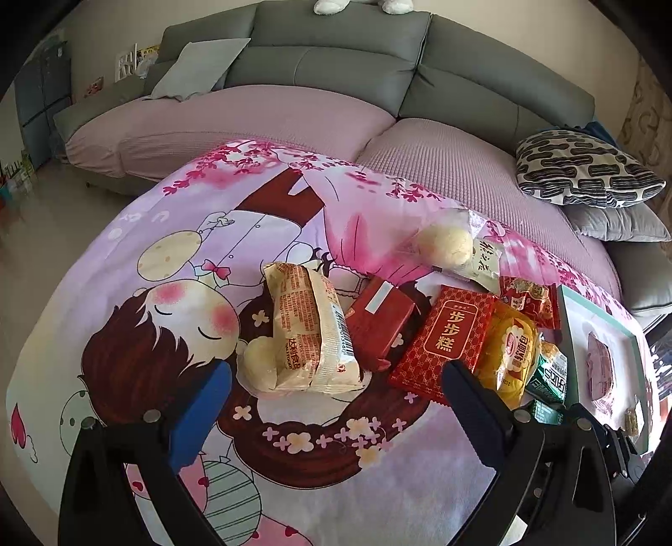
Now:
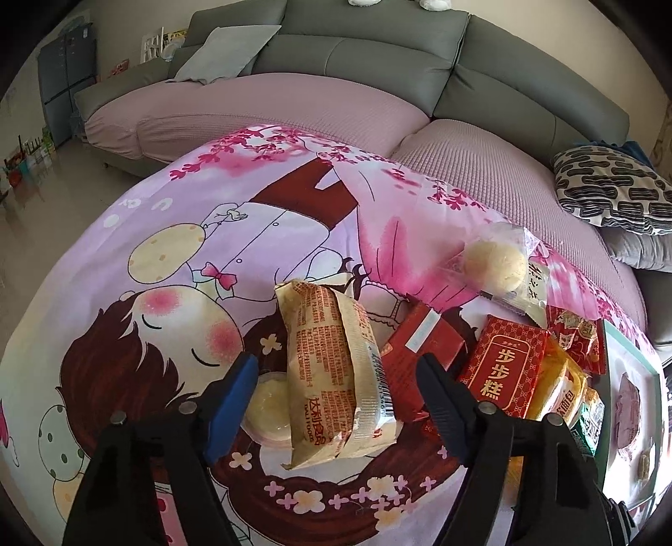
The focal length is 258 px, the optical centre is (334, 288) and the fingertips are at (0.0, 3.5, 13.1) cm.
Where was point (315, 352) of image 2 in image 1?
[293, 309]
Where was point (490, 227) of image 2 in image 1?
[441, 212]
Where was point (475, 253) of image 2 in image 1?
[426, 235]
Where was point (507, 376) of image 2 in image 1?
[458, 333]
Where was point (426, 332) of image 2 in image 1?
[381, 298]
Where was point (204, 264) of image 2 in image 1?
[203, 261]
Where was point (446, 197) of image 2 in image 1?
[404, 191]
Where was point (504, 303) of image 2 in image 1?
[455, 274]
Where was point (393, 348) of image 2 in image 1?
[355, 311]
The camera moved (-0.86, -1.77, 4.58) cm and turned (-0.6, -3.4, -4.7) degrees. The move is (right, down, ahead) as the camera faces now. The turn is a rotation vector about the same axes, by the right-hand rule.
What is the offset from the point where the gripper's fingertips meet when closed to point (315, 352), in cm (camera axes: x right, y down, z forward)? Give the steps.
In image 1: (293, 309)
Lens distortion: small
Without the rotation = (293, 309) rotated by (0.6, 3.4, 4.7) degrees = (307, 303)
Shift in y = 303 − 352 = -49 px
Pixels from centre = 303 − 288 = 15 px
Depth = (focal length × move down − pixels from centre × move ahead) / shift = (258 × (-1.77) − 15 × 4.58) / (-49) = (-456.66 − 68.7) / (-49) = -525.36 / (-49) = 10.7 cm
Right of the camera = (x − centre x) × depth / focal length = (315 − 334) × 10.7 / 258 = -0.8 cm
Down from the camera = (y − centre y) × depth / focal length = (352 − 288) × 10.7 / 258 = 2.7 cm
From the fingertips = (right, down, depth) − fingertips = (-0.8, 2.7, 10.7) − (0.0, 3.5, 13.1) = (-0.8, -0.8, -2.4) cm
Would the fingertips close on that exact spot? maybe
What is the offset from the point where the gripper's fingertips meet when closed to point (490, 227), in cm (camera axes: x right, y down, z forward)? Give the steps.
In image 1: (441, 212)
Lens distortion: too large to triangulate
Depth ≈ 19.6 cm
Right of the camera ≈ 14.0 cm
Down from the camera ≈ -5.6 cm
From the fingertips = (right, down, depth) − fingertips = (14.0, -5.6, 19.6) − (0.0, 3.5, 13.1) = (14.0, -9.1, 6.5) cm
Would the fingertips close on that exact spot? no
